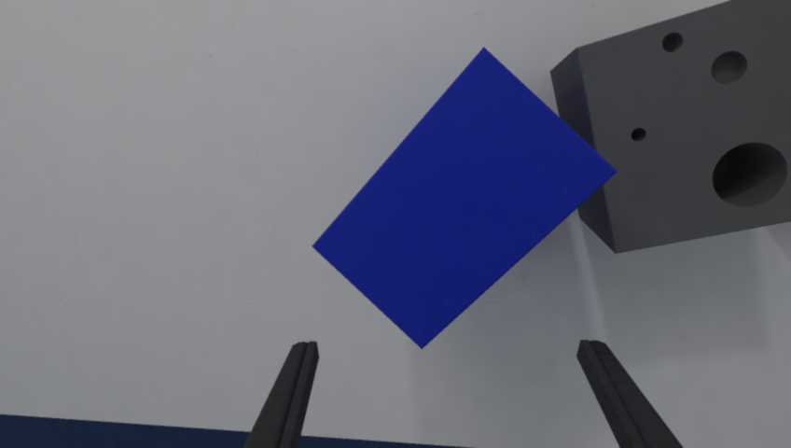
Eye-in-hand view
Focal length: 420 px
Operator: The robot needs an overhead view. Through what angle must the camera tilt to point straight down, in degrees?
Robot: About 18°.
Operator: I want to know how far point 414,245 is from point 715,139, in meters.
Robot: About 0.13m.
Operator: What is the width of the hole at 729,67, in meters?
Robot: About 0.01m.
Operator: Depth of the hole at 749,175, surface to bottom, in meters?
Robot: About 0.04m.
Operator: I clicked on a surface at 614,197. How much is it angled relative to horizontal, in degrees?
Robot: About 0°.
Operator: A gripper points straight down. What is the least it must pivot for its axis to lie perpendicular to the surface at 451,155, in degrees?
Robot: About 0°.
